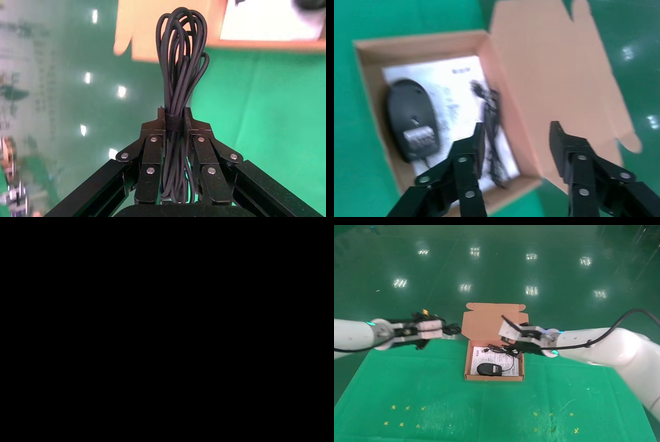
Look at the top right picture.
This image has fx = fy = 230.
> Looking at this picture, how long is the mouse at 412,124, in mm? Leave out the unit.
105
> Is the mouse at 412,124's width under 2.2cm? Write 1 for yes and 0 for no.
0
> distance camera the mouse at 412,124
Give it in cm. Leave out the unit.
27.5
